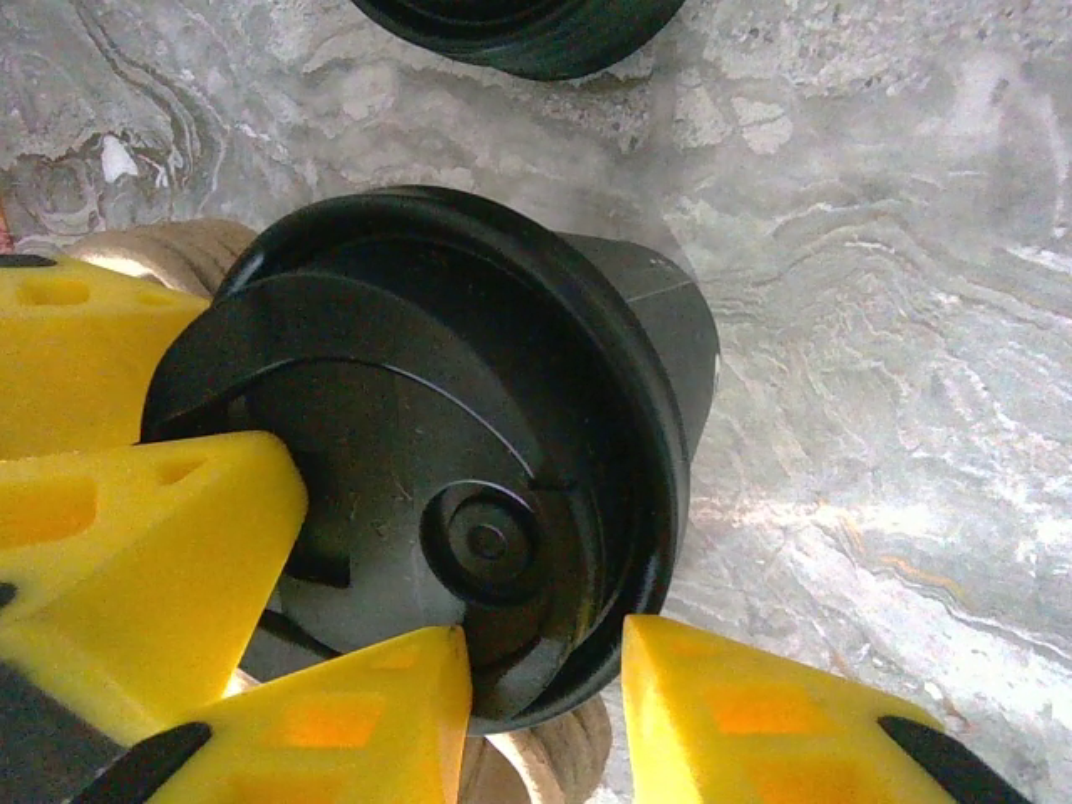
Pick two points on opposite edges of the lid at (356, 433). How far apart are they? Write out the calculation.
Real size ≈ 8.0 cm
Opposite edges: (150, 381), (687, 518)
Apparent size = √((687 − 150)² + (518 − 381)²) = 554 px
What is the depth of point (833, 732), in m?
0.06
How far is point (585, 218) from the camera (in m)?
0.19
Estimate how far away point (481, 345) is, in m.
0.08
